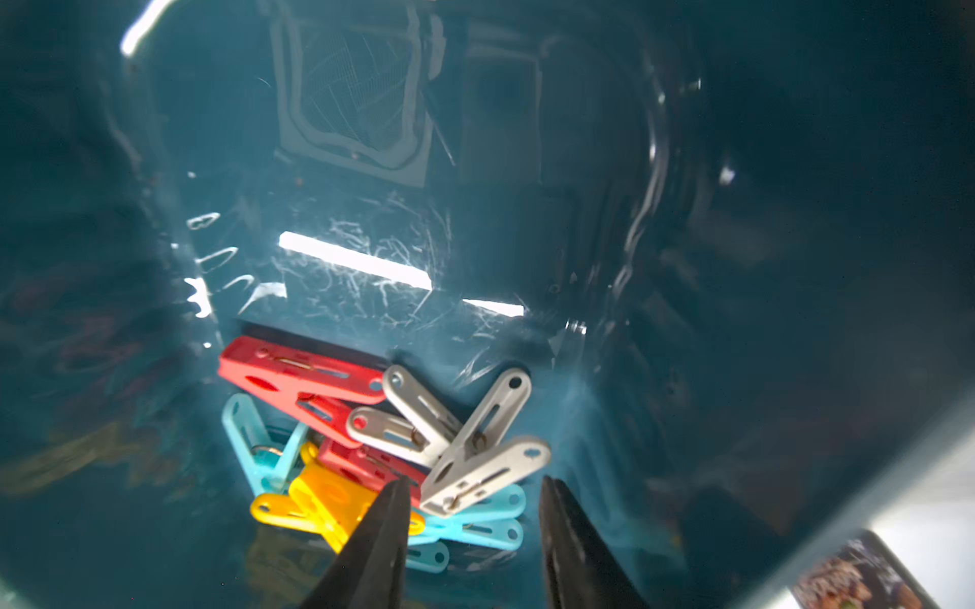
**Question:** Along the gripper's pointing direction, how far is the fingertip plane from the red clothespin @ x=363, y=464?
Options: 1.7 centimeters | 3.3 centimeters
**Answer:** 3.3 centimeters

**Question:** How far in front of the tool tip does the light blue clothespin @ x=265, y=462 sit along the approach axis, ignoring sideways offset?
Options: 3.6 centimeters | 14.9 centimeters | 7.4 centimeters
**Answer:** 3.6 centimeters

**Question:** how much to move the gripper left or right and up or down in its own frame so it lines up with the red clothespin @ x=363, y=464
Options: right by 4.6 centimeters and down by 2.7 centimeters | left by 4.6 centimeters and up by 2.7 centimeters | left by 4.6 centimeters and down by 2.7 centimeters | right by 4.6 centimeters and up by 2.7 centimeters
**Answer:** left by 4.6 centimeters and down by 2.7 centimeters

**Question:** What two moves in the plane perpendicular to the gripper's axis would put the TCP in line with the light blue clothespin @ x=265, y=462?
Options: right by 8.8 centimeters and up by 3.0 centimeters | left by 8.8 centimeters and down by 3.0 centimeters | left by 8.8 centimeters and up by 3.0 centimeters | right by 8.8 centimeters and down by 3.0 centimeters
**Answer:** left by 8.8 centimeters and down by 3.0 centimeters

